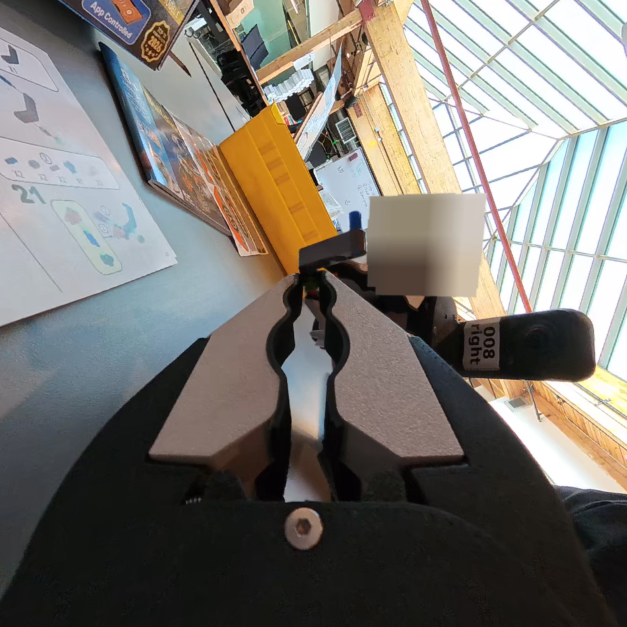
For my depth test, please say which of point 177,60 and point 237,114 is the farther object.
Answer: Of point 177,60 and point 237,114, the one with the larger depth is point 237,114.
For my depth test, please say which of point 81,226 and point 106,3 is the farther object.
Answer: Of point 81,226 and point 106,3, the one with the larger depth is point 106,3.
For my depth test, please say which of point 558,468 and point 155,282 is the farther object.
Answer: Of point 558,468 and point 155,282, the one with the larger depth is point 558,468.
